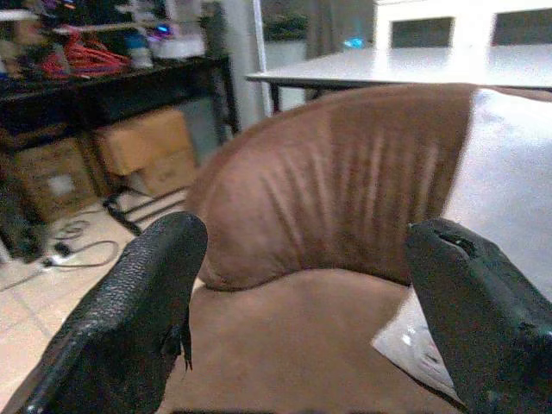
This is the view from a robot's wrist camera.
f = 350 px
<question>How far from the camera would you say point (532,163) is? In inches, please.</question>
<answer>About 15.0 inches</answer>
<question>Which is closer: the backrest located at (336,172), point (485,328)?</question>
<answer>Point (485,328)</answer>
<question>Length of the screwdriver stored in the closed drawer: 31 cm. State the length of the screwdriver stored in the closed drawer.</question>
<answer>The screwdriver is 31 cm long.</answer>
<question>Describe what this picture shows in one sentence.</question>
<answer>A brown cushioned seat with a pale, shiny sheet-like item on its right side sits between two dark gripper fingers, with a white-topped table, a cluttered dark desk and cardboard boxes in the blurry background.</answer>
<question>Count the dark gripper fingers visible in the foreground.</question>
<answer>There are two dark gripper fingers.</answer>
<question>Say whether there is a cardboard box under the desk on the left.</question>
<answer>Yes, there is.</answer>
